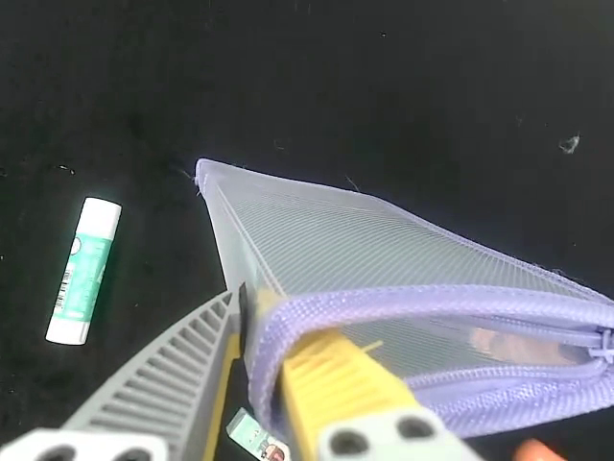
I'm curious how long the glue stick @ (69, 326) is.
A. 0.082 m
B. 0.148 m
A. 0.082 m
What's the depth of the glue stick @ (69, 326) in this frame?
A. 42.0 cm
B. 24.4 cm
B. 24.4 cm
